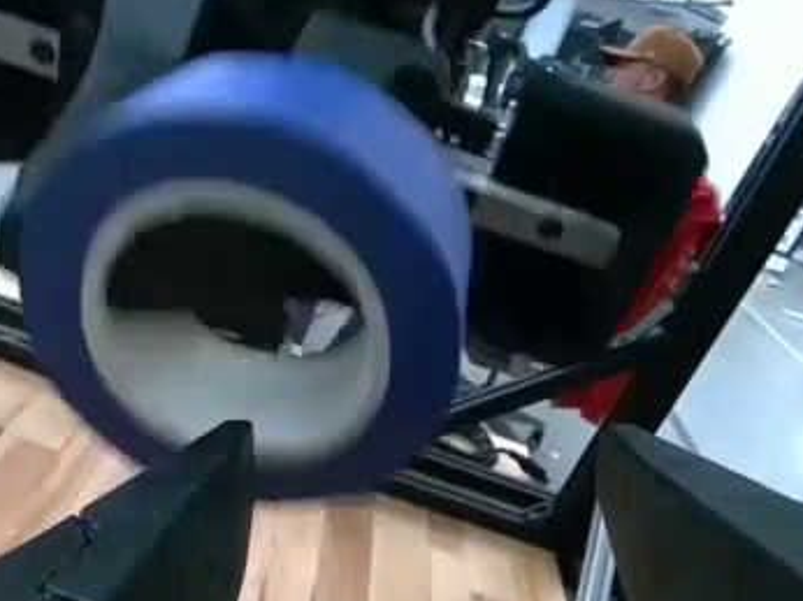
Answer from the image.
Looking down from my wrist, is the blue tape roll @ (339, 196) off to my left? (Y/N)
Y.
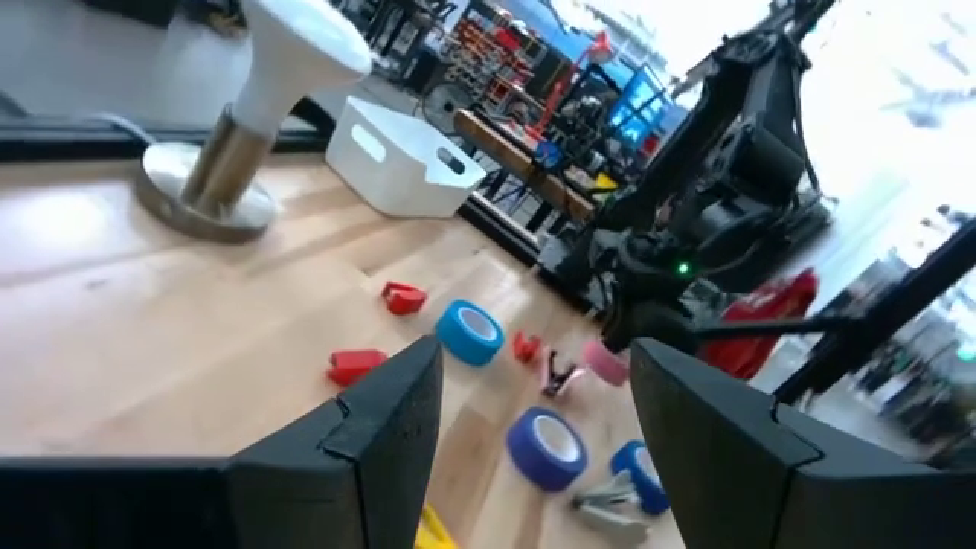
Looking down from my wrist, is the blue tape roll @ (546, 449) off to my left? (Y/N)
N.
